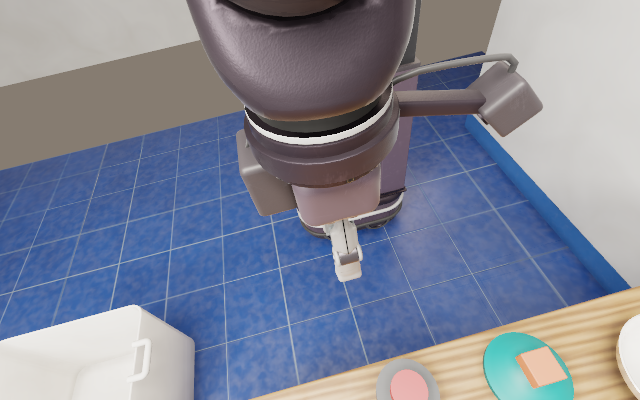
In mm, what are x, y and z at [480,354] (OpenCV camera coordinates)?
(281, 271, 551)

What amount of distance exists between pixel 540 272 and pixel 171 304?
1802 millimetres

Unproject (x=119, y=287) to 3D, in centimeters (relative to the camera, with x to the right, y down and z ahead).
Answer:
(-108.5, 47.3, 170.2)

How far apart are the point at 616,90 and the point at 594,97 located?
0.09m

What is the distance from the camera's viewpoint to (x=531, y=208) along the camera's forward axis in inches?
66.26

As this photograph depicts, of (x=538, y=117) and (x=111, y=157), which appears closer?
(x=538, y=117)

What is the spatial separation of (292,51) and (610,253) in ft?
5.75

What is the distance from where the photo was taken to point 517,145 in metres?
1.70

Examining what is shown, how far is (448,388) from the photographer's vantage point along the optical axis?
1.727 ft

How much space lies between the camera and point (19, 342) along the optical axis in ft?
3.78

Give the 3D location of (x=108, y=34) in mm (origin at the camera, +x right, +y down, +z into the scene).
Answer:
(-2219, -1736, 3300)

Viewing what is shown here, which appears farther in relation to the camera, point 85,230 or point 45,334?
point 85,230

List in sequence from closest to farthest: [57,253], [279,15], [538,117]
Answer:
1. [279,15]
2. [538,117]
3. [57,253]

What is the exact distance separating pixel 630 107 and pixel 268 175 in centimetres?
149.7

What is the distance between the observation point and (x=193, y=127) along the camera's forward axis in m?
2.52

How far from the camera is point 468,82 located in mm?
2433

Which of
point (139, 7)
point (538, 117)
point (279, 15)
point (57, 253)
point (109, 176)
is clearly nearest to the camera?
point (279, 15)

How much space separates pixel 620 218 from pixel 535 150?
1.572 feet

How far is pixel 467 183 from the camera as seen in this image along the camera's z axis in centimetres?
183.8

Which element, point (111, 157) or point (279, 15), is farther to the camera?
point (111, 157)

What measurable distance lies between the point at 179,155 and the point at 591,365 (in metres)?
2.42

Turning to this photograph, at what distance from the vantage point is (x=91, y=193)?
86.34 inches

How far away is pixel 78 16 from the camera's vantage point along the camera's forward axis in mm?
3128
